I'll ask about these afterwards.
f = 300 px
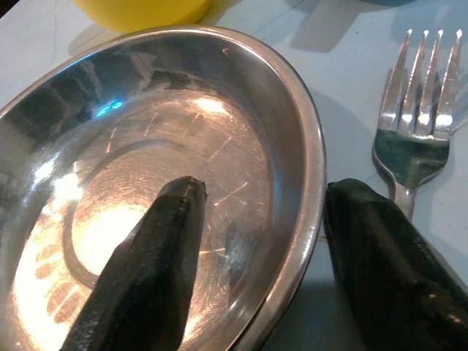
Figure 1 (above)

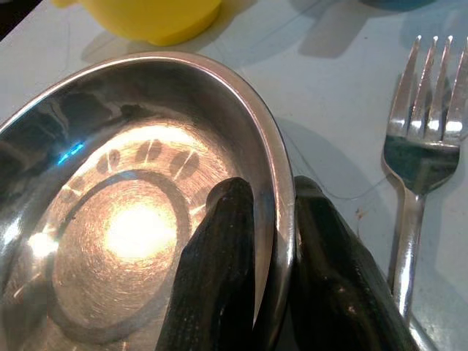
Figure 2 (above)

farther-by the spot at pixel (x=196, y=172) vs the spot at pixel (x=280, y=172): 2 in
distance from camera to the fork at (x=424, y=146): 4 in
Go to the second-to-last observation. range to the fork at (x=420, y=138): 4 in
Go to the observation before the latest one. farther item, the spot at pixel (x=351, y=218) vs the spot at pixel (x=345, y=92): The spot at pixel (x=345, y=92)
